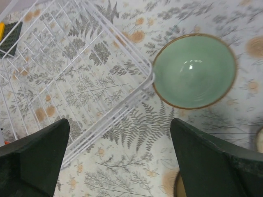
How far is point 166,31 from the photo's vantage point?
37.1 cm

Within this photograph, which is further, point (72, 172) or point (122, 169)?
point (72, 172)

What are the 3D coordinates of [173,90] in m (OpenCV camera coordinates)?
(0.073, -0.013, 0.318)

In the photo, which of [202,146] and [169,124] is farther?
[169,124]

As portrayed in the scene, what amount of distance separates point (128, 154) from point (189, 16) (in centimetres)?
29.7

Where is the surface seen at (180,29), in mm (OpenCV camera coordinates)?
(96, -137, 361)

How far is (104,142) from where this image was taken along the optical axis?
0.366 m

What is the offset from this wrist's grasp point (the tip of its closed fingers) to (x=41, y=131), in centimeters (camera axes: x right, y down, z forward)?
(-4.7, 0.1, -4.0)

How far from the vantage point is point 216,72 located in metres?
0.278

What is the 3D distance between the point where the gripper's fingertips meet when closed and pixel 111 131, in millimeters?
224

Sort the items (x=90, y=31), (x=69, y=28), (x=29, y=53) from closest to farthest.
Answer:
1. (x=90, y=31)
2. (x=69, y=28)
3. (x=29, y=53)

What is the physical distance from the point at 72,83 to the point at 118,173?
24.0 cm

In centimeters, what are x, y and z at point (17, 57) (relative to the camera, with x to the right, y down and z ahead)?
(-37.0, -13.5, 54.9)

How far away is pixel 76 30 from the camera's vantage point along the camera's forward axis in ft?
1.549

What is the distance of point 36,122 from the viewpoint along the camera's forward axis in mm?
449

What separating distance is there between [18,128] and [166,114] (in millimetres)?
408

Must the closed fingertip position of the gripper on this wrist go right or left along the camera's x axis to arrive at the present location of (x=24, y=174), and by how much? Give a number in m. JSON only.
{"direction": "left", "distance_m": 0.039}

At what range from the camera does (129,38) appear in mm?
402

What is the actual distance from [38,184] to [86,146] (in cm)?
29.7

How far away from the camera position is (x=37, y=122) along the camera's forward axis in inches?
17.70

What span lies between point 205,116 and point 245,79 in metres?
0.087

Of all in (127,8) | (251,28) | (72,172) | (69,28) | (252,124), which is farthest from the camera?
(69,28)

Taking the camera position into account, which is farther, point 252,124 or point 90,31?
point 90,31

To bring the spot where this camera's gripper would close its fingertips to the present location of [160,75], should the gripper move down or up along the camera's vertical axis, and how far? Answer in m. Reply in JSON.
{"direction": "up", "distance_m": 0.060}

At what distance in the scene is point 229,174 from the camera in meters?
0.071

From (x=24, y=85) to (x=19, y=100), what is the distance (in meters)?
0.046

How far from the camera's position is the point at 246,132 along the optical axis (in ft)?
0.923
